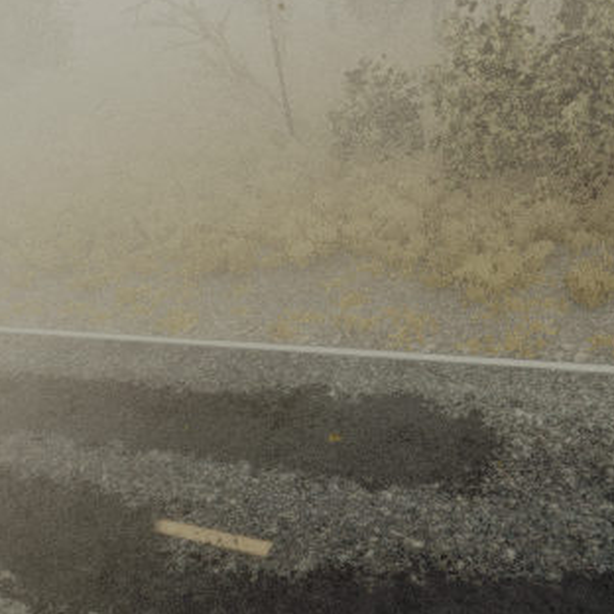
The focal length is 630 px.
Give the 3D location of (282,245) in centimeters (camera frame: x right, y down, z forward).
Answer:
(-54, -119, 1319)

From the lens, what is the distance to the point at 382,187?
14.2m

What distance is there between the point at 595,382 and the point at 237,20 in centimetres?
3439

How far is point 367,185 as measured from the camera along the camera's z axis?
14373 millimetres

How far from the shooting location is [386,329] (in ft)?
32.6

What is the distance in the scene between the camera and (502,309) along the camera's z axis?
959cm

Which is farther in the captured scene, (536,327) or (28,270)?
(28,270)

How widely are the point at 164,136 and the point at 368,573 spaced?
716 inches

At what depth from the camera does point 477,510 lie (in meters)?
6.41

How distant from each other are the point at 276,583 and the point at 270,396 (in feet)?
10.0

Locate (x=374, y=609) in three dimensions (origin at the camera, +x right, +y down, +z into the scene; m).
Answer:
(0.63, 2.86, 5.65)

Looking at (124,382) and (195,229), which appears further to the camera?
(195,229)

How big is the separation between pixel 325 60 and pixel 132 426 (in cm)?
2037

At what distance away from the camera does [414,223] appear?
12.4m

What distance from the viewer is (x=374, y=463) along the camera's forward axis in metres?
7.24

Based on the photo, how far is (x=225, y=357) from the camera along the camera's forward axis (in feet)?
32.3

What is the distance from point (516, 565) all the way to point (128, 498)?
14.7ft

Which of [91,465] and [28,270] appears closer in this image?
[91,465]

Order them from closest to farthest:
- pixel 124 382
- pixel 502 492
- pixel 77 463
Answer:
pixel 502 492
pixel 77 463
pixel 124 382

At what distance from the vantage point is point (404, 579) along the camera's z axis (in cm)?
586

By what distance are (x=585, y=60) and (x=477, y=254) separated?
405 centimetres

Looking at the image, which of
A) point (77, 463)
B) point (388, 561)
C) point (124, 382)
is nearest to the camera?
point (388, 561)

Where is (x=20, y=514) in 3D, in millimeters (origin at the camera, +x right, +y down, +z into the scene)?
(-3642, 2649, 7554)
